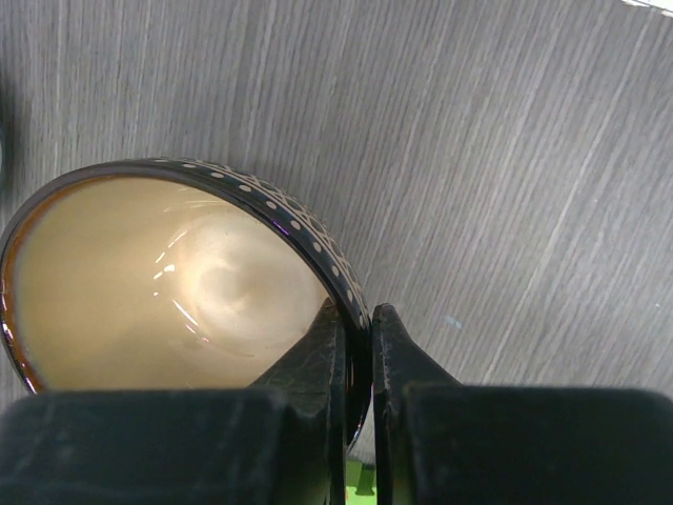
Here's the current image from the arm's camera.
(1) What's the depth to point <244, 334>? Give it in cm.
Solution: 17 centimeters
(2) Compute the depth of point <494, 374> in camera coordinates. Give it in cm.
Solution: 21 centimeters
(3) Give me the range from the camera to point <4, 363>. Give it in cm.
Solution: 27 centimeters
